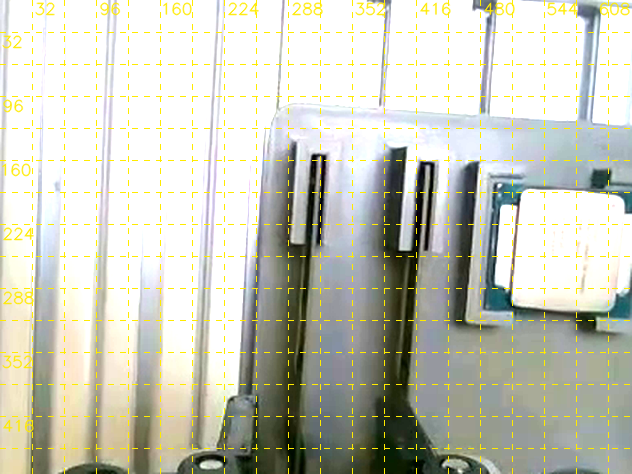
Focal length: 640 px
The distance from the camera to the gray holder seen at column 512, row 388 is 0.246 meters.
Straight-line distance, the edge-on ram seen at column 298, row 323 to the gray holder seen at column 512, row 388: 0.084 meters.
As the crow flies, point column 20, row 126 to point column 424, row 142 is 0.150 meters.
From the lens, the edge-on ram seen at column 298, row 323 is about 0.236 meters away.
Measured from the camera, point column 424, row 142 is 0.237 meters away.
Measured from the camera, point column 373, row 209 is 0.237 meters away.
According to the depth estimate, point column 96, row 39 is 0.232 meters from the camera.
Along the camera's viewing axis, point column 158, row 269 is 0.241 meters out.
